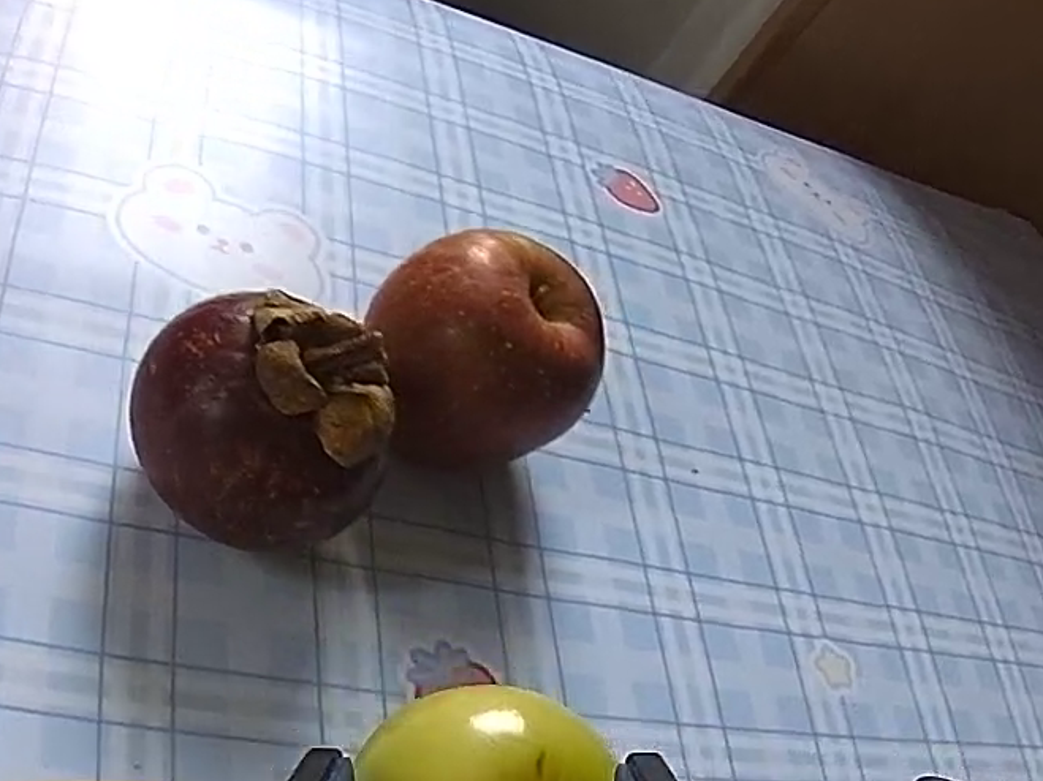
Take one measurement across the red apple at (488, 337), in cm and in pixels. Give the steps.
Actual size ~ 5.8 cm
Opposite edges: (465, 232), (514, 457)
Size in pixels = sqrt((514 - 465)**2 + (457 - 232)**2) = 230 px
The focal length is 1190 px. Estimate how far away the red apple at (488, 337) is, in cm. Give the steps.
Distance = focal length * actual size / size in pixels = 1190 * 5.8 / 230 = 30.0 cm
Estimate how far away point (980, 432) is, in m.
0.489
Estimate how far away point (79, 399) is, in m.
0.280
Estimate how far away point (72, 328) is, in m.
0.291
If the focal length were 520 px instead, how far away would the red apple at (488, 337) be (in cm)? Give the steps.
Distance = focal length * actual size / size in pixels = 520 * 5.8 / 230 = 13.1 cm
